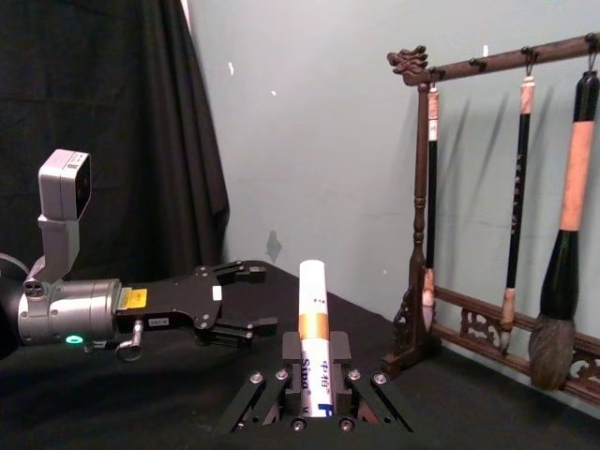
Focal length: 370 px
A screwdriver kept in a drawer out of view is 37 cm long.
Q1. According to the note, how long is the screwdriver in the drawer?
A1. 37 cm

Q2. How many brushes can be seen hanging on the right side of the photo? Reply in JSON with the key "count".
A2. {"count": 3}

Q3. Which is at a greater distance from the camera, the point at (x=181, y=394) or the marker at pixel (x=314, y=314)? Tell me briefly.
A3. It's the point at (x=181, y=394).

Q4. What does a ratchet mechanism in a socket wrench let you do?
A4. It lets you turn a fastener in one direction while swinging the handle back freely without removing the tool.

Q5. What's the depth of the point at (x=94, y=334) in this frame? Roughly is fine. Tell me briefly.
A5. The depth is 33 centimetres.

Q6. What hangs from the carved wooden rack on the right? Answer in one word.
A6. Brushes

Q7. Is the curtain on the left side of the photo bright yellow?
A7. No, it's black.

